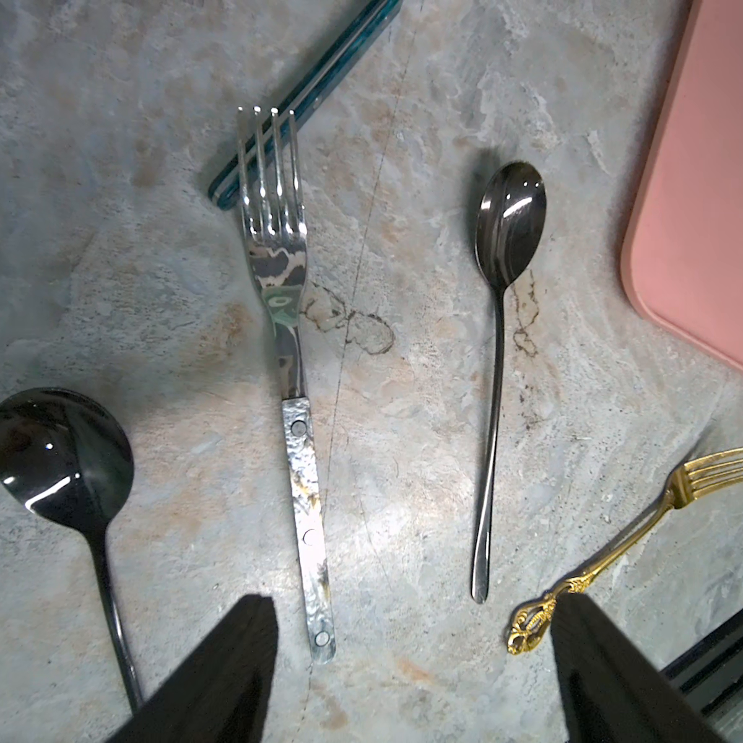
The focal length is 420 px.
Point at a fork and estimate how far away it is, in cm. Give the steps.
Pixel: (303, 503)
Endpoints: (264, 125), (318, 662)
Span in the image = sqrt((318 - 264)**2 + (662 - 125)**2) = 540 px
Physical span ~ 22.0 cm
Distance = focal length * physical span / span in the image = 420 * 22.0 / 540 = 17.1 cm
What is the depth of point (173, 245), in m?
0.163
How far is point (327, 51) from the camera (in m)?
0.173
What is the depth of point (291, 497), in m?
0.187
